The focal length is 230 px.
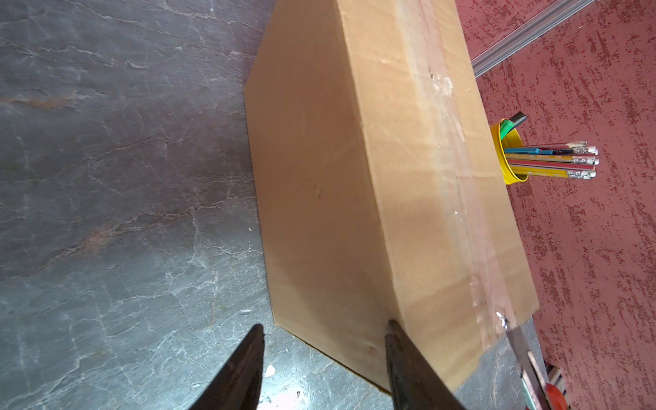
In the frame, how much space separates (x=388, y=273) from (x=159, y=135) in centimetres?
21.9

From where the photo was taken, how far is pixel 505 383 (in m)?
0.404

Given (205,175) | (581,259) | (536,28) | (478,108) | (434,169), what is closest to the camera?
(434,169)

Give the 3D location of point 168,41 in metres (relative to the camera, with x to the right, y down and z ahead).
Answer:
(-0.151, -0.146, 0.222)

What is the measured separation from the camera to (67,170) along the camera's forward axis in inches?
6.53

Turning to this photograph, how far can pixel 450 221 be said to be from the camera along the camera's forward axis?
0.115m

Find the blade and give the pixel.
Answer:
(516, 341)

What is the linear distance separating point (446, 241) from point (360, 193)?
0.048 metres

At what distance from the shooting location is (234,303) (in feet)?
0.672

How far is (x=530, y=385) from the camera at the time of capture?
0.126m

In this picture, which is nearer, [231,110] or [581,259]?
[231,110]

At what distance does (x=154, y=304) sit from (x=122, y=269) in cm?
3.4

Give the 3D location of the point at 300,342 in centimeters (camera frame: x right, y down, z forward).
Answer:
(-2.5, 12.9, 22.8)

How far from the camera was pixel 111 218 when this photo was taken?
0.568 ft

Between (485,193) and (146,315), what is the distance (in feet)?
0.807

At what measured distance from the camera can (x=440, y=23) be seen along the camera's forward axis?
14.8 cm

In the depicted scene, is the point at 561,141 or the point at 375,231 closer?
the point at 375,231

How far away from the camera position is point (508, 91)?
59.3 cm
